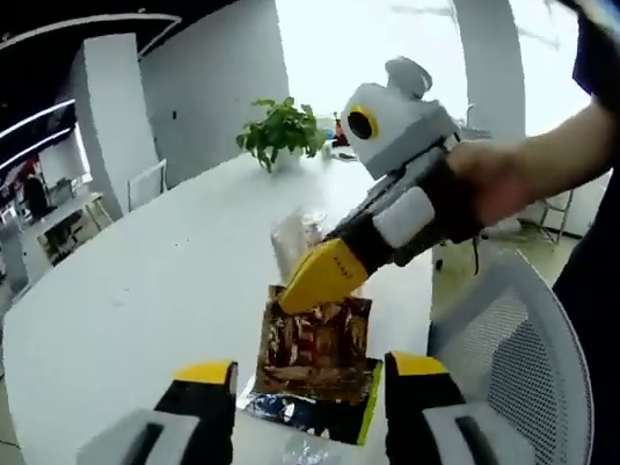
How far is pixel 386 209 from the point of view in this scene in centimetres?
12.1

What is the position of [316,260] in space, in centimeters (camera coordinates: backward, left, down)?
(-12.2, -0.3, 1.4)

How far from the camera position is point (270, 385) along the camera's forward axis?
0.117 metres

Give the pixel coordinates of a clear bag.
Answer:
(296,237)

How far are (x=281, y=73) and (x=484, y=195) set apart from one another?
267.4cm

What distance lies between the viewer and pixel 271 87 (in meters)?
2.297

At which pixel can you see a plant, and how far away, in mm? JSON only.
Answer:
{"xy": [279, 130], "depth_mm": 926}

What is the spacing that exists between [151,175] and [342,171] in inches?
40.39

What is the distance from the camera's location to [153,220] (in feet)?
2.576

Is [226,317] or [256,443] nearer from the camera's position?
[256,443]

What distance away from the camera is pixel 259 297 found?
0.410m

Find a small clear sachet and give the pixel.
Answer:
(304, 464)

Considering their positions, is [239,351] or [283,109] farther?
[283,109]

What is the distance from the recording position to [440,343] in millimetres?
288

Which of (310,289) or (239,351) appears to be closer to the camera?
(310,289)

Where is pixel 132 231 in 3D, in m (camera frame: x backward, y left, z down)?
(-0.731, 0.652, -0.013)

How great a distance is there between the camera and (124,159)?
6.837 feet

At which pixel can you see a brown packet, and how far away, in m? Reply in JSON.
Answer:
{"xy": [315, 343], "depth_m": 0.124}

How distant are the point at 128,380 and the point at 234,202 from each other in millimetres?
670

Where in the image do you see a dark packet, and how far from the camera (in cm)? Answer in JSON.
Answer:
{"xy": [306, 409], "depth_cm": 22.9}

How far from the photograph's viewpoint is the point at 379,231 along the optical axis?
122mm

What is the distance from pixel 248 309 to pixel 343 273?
0.309 m
